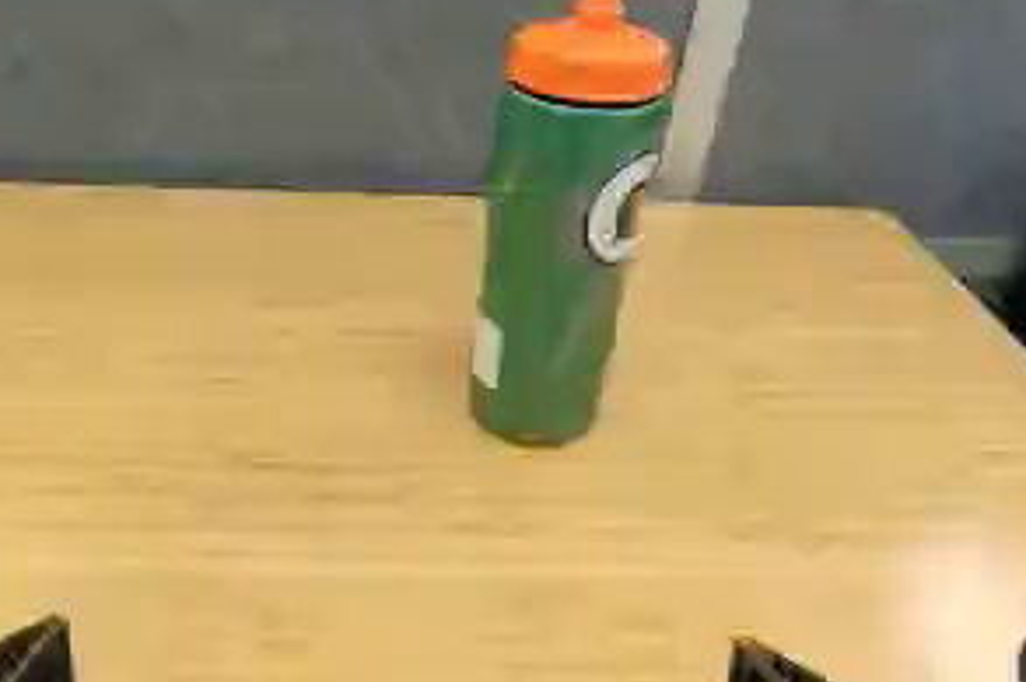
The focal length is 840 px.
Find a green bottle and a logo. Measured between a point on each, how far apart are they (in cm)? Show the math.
Green bottle: pixel (586, 99), depth ≈ 35.2 cm
Logo: pixel (611, 222), depth ≈ 38.5 cm
Difference in the image plane ≈ 4.6 cm
Depth difference = 38.5 − 35.2 = 3.3 cm
Distance = √(difference in the image plane² + depth difference²) = √(4.6² + 3.3²) = 5.7 cm
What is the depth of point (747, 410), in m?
0.499
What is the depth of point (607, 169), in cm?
36.8
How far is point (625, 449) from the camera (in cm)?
46.8
